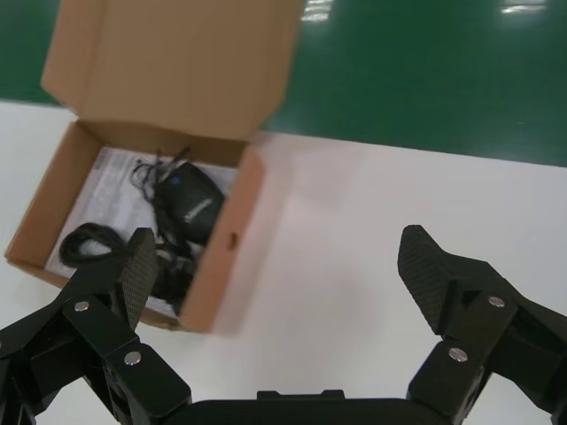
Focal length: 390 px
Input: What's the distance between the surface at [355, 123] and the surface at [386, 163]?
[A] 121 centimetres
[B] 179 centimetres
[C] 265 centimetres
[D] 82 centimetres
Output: D
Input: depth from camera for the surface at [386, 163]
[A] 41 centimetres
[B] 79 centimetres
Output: A
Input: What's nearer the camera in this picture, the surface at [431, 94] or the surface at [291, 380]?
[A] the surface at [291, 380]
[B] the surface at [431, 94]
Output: A
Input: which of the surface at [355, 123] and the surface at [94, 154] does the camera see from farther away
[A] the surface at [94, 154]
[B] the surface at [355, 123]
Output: B
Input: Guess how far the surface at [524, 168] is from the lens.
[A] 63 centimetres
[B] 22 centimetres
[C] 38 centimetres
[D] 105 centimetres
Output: C
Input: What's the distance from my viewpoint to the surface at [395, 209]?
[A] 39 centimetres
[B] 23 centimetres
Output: A
